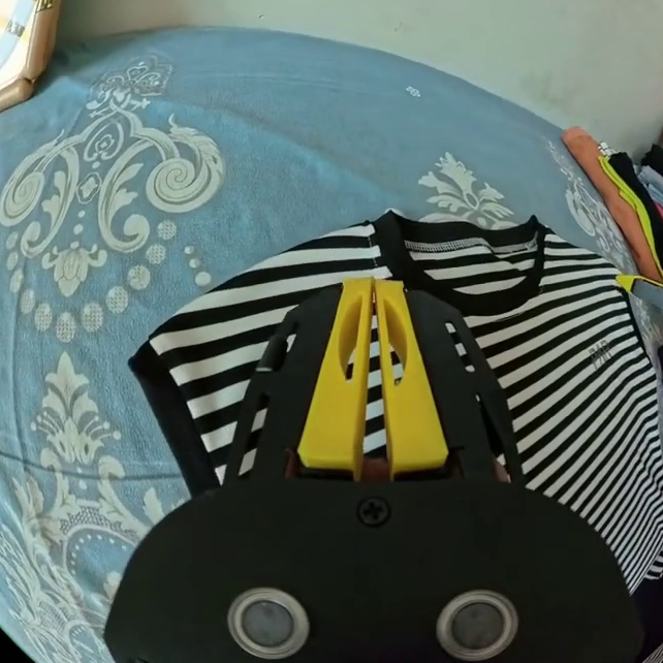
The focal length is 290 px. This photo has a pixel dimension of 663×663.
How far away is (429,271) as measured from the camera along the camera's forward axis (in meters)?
0.281

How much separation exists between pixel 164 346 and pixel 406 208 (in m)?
0.274

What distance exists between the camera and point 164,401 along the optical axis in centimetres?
17.9

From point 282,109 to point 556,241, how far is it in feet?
1.458

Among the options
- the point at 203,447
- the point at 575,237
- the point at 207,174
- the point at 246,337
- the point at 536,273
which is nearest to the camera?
the point at 203,447

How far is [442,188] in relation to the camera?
32.6 cm

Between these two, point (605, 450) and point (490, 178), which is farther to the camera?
point (490, 178)

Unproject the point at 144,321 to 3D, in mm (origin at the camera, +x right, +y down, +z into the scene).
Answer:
(-149, -4, 208)

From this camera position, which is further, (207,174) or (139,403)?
(207,174)

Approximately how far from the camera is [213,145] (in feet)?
0.864

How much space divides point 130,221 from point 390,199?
26.9cm

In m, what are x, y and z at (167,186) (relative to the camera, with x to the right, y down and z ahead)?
(-0.165, -0.134, 0.240)

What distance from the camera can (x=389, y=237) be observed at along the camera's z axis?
0.258 meters

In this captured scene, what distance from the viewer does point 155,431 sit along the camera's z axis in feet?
0.623

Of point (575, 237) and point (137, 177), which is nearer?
point (137, 177)

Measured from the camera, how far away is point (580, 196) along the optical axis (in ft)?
1.523

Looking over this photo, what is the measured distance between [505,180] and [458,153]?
0.325 feet

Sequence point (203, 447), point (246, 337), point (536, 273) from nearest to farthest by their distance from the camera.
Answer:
1. point (203, 447)
2. point (246, 337)
3. point (536, 273)

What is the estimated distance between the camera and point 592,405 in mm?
287

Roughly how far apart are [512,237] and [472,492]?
38.3 centimetres

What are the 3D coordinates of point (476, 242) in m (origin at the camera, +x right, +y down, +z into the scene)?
(0.163, -0.100, 0.291)

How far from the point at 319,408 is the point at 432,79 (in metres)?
0.649

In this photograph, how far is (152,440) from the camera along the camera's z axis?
0.615ft
